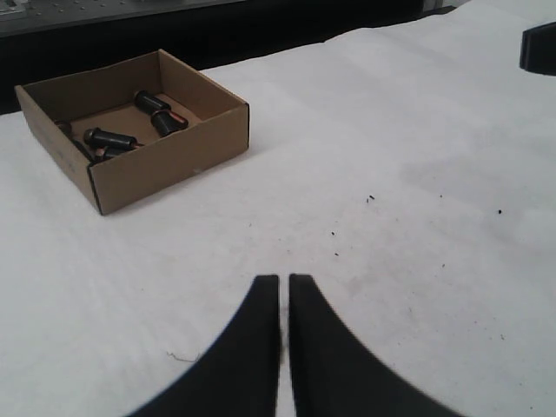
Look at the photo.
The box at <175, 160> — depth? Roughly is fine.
0.35 metres.
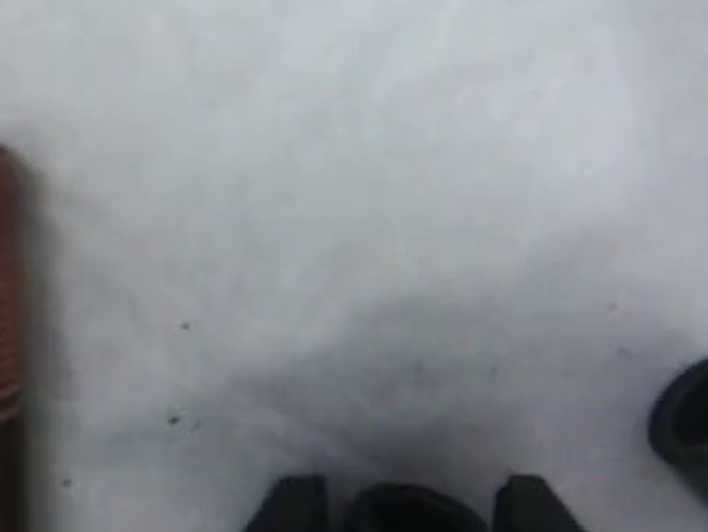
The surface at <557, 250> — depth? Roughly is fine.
0.12 metres.
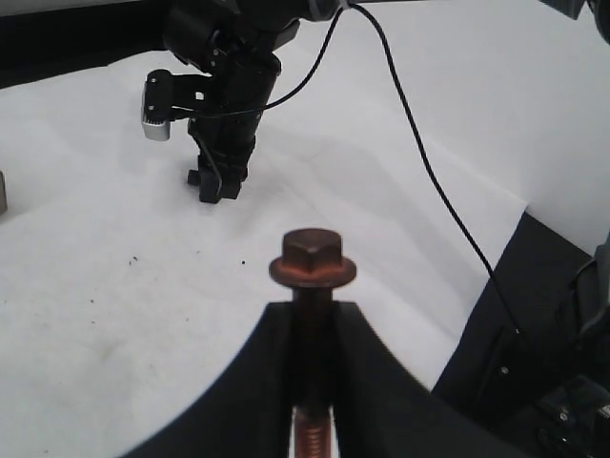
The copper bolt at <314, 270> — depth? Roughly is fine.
0.10 metres.
